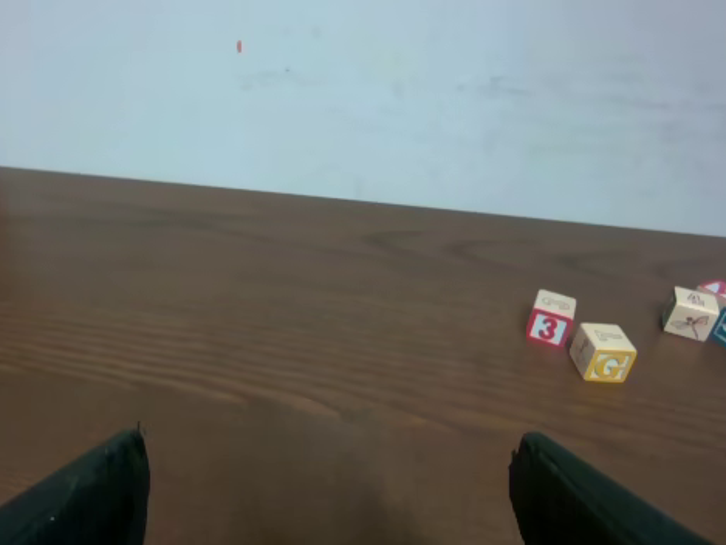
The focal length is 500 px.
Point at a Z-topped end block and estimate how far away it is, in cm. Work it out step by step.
Position in the image: (553, 315)
Edges: (545, 343), (559, 294)
Size in the image = √((559 - 545)² + (343 - 294)²) = 51 px
Real size ≈ 4.0 cm
Depth = focal length × real size / size in the image = 500 × 4.0 / 51 = 39.2 cm
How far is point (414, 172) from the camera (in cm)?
58.3
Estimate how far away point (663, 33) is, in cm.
48.0
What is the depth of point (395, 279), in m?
0.465
